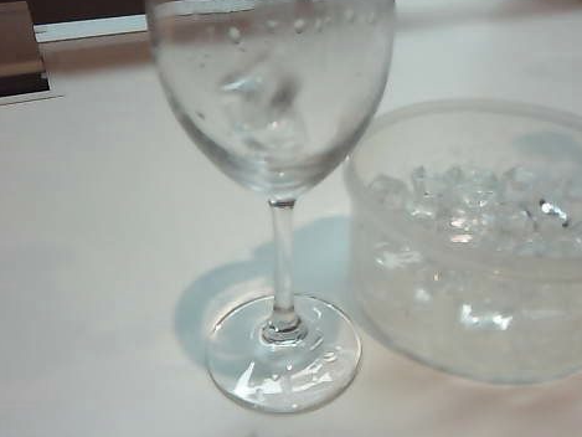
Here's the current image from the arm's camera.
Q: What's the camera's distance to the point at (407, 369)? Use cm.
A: 26.1 centimetres
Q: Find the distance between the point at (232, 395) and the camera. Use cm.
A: 24.9 centimetres
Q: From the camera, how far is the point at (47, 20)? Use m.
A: 0.609 metres
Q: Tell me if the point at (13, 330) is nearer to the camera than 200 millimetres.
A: no
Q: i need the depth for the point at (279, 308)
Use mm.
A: 255 millimetres
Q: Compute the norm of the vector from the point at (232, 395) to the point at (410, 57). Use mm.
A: 462 millimetres
